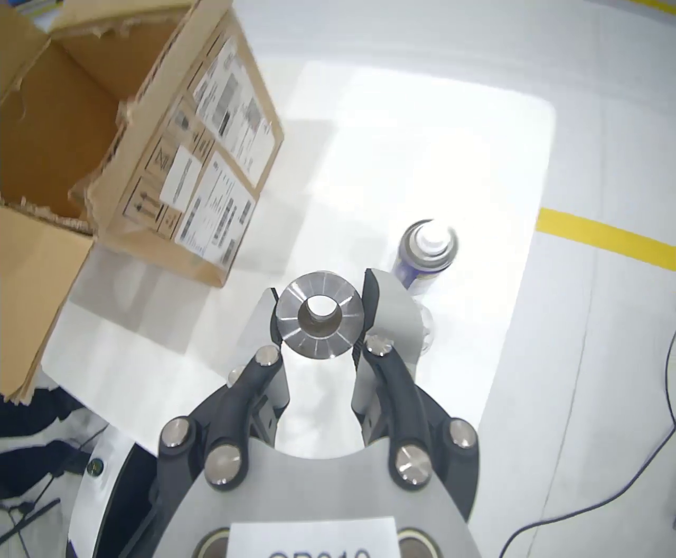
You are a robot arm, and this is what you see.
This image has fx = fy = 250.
How far from the camera would you say the surface at (480, 271) is?
1) 71.9 centimetres
2) 27.2 centimetres
3) 44.2 centimetres
Answer: 2
depth from camera for the surface at (444, 461)
1) 0.8 centimetres
2) 1.7 centimetres
3) 6.4 centimetres
4) 3.2 centimetres
Answer: 3
Range to the surface at (253, 14)?
1) 306.6 centimetres
2) 142.5 centimetres
3) 659.7 centimetres
Answer: 2
